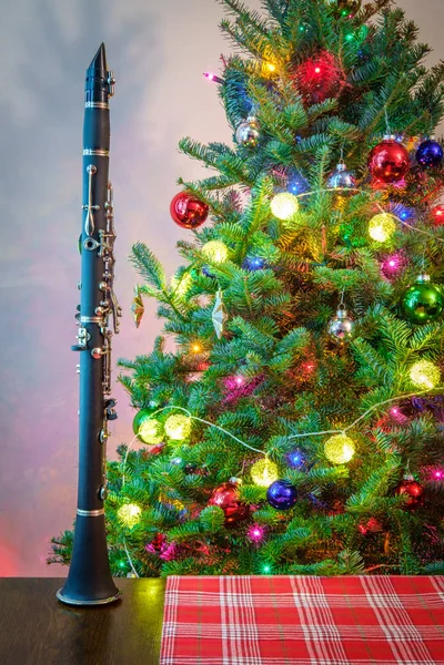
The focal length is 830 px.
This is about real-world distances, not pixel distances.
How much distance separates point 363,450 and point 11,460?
1.28m

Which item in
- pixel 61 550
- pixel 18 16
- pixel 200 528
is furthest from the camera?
pixel 18 16

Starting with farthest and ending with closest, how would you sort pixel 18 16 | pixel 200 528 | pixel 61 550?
pixel 18 16 → pixel 61 550 → pixel 200 528

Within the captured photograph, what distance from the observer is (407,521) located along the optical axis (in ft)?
5.14

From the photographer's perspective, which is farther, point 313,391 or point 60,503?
point 60,503

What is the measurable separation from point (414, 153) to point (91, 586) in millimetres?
1052

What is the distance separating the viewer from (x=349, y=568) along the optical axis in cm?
147

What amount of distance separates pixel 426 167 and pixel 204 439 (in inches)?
27.6

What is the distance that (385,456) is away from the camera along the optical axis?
5.08ft

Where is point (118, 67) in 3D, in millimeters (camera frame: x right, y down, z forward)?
(-302, -774, 2406)

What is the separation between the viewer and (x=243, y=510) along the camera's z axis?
1.55m

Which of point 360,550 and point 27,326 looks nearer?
point 360,550

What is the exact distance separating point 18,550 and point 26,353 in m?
0.61

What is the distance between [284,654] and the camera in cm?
114

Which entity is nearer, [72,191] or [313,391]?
[313,391]

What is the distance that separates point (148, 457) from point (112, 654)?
767mm

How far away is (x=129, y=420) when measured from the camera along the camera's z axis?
2.48 meters

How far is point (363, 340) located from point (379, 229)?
0.70 feet

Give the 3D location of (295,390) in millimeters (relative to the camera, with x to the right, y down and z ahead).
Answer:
(148, 117, 1657)

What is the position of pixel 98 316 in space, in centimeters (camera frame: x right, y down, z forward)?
(-21, -3, 138)

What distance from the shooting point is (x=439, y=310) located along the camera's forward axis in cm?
151

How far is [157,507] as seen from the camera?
1.68 m

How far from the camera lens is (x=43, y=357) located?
2.43 m
